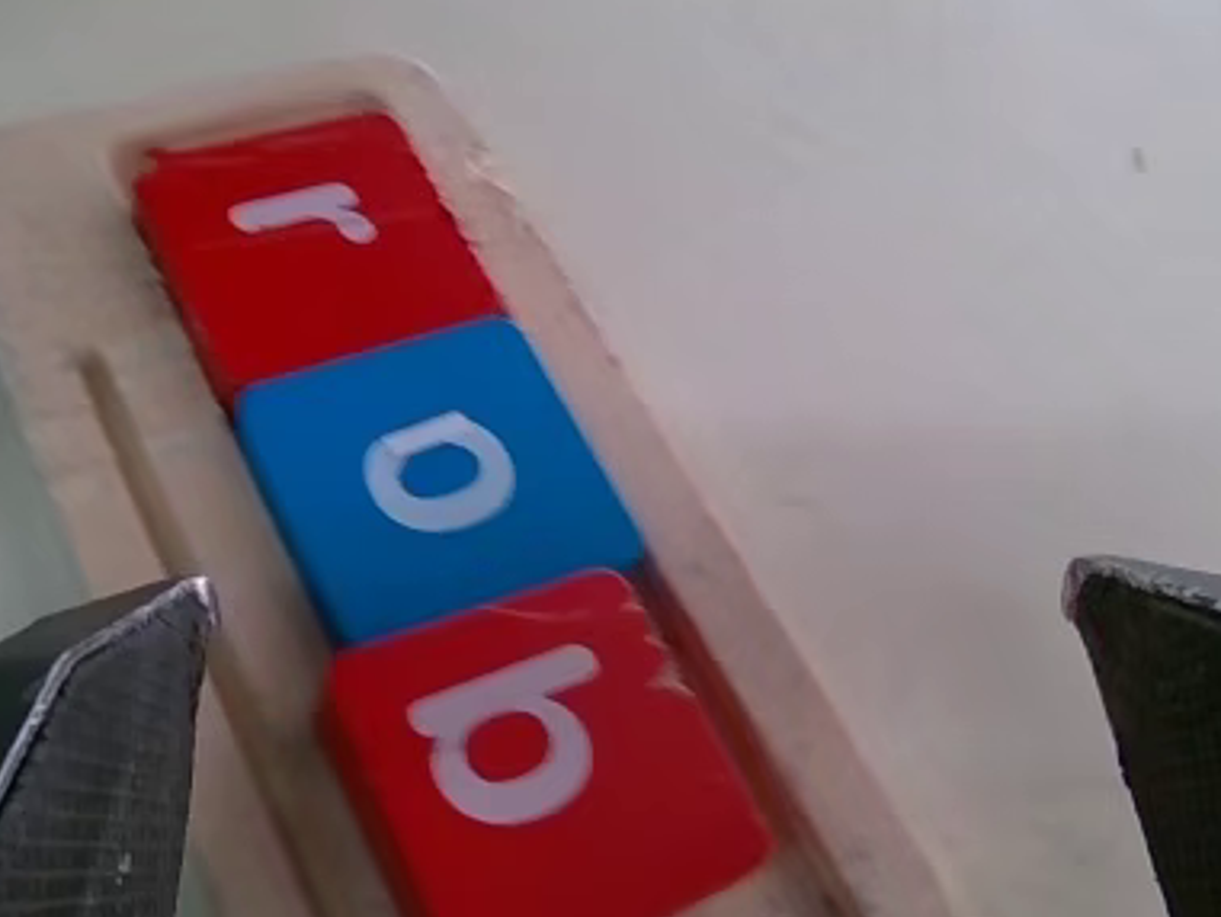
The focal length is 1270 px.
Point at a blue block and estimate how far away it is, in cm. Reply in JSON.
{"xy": [431, 479], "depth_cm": 12.4}
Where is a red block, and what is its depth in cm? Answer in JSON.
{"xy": [552, 796], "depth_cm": 10.5}
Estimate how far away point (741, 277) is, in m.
0.158
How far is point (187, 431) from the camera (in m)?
0.132
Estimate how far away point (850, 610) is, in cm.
13.4
